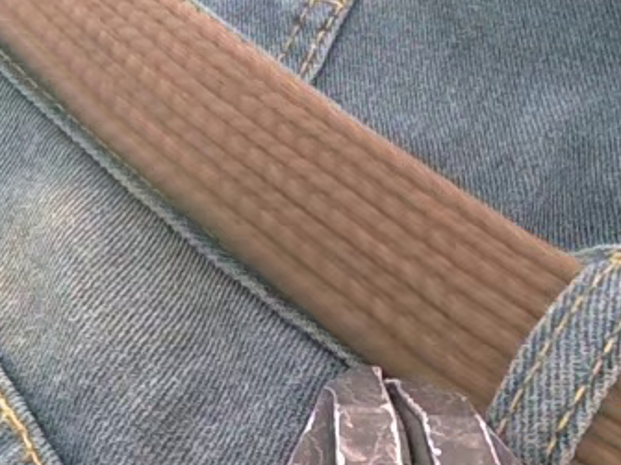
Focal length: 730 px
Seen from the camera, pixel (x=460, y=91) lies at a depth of 5.1 inches.
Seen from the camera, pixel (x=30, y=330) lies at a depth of 4.4 inches.
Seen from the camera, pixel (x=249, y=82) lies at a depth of 4.9 inches.
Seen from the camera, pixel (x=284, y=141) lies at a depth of 4.7 inches.
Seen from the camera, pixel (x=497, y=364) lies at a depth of 3.7 inches.
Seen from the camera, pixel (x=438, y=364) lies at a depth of 3.8 inches.
